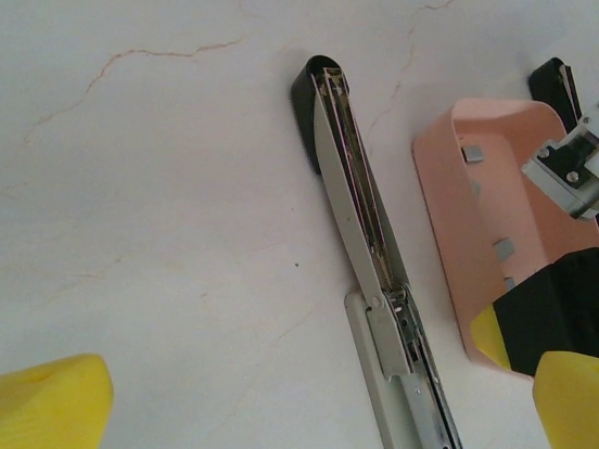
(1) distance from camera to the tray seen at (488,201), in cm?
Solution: 32.3 centimetres
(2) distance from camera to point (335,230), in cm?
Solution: 25.4 centimetres
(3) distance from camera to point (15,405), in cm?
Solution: 7.1 centimetres
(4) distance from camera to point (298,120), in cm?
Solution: 25.6 centimetres
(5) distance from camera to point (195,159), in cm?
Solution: 22.4 centimetres
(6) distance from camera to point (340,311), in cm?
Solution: 24.2 centimetres
